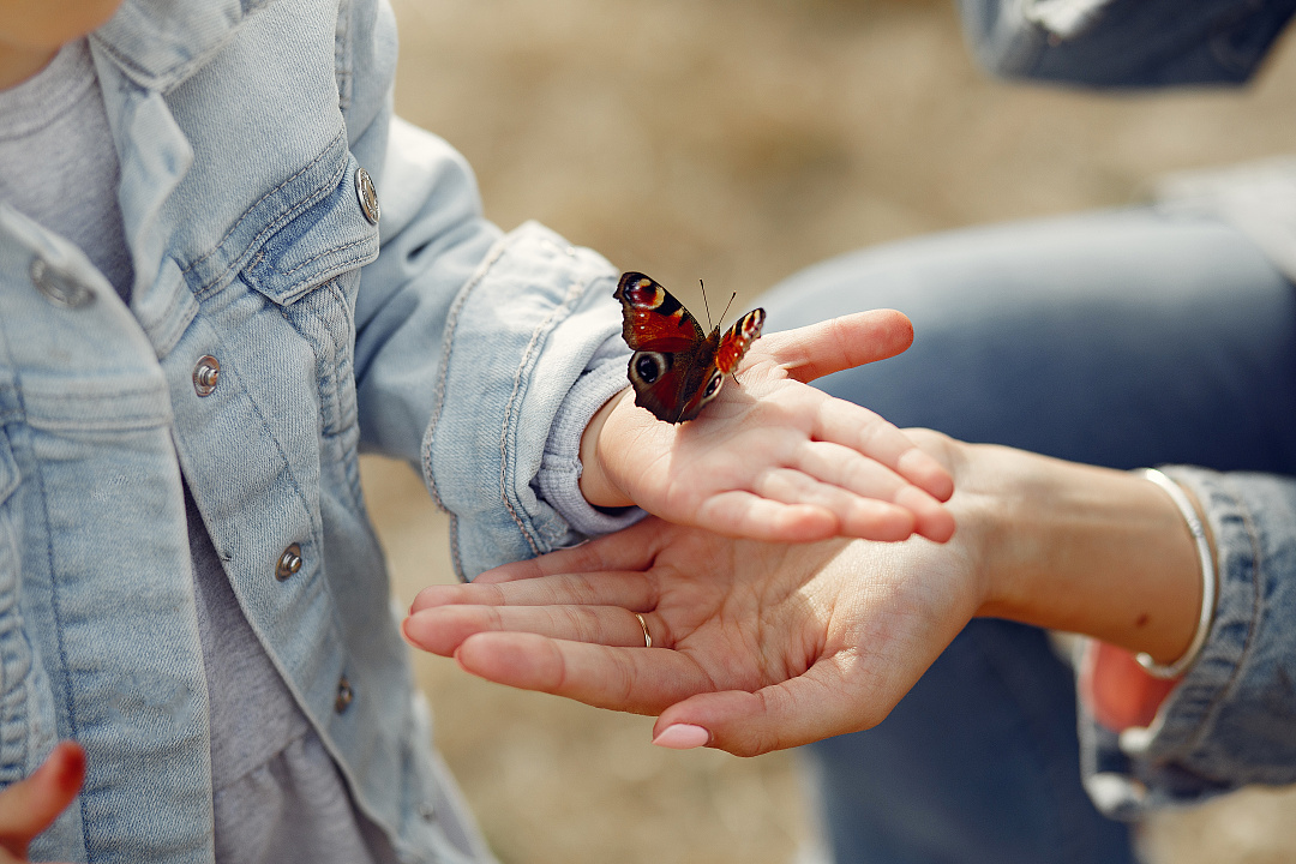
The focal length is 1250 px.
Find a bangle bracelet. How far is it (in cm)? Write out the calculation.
Position in the image: (1205, 580)
Edges: (1177, 484), (1182, 672)
Size in the image = √((1182 − 1177)² + (672 − 484)²) = 188 px
Physical size ≈ 5.8 cm
Depth = focal length × physical size / size in the image = 1250 × 5.8 / 188 = 38.6 cm
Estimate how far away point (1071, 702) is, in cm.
44.9
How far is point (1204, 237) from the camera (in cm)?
47.3
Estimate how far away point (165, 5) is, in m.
0.286
